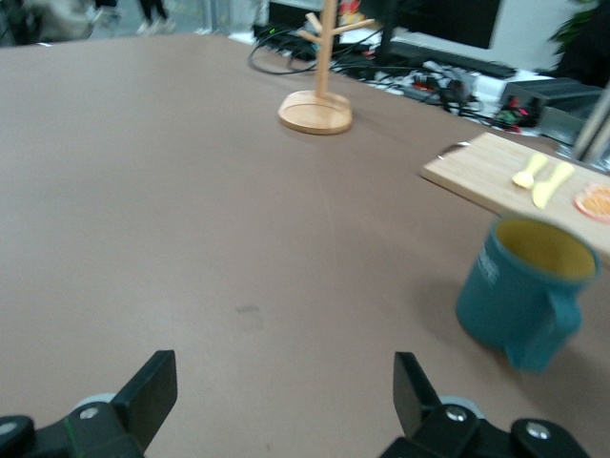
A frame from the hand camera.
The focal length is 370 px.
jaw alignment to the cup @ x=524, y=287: 17.4 centimetres right / 1.1 centimetres up
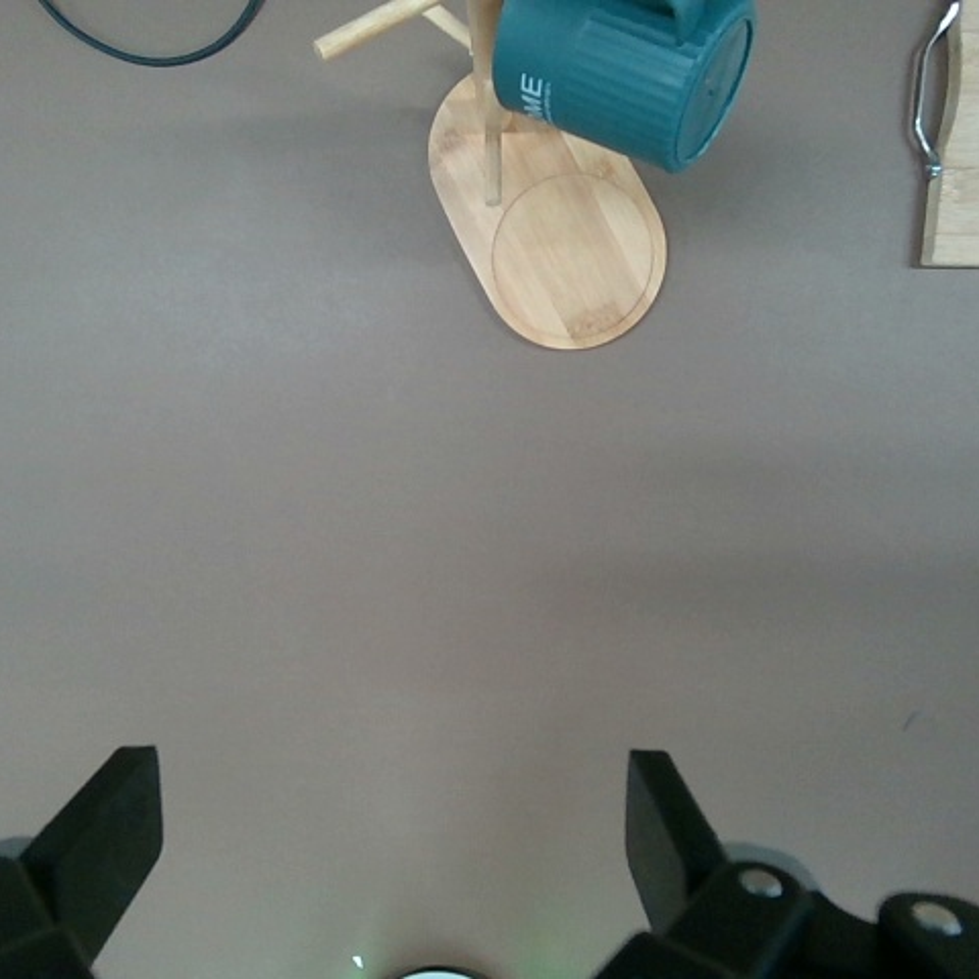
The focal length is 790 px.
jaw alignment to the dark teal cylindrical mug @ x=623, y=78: 9.0 centimetres right / 23.2 centimetres up
